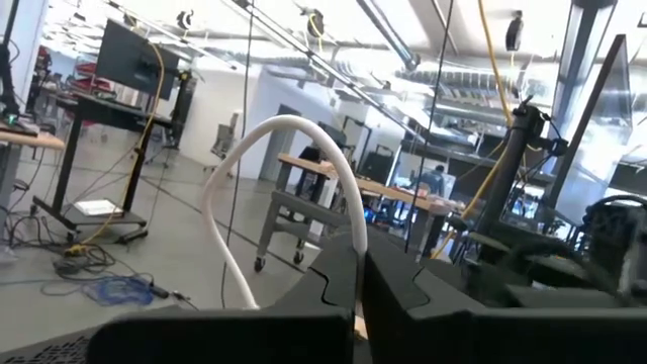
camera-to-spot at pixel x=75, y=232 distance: 2.22 meters
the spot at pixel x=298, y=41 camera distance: 5.00 meters
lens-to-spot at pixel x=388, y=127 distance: 4.90 meters
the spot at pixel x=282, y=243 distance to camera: 3.62 meters
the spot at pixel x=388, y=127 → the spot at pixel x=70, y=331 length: 4.30 meters
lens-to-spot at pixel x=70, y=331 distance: 1.45 meters
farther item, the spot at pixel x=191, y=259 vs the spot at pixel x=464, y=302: The spot at pixel x=191, y=259
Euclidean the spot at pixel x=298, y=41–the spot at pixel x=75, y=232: 3.97 meters
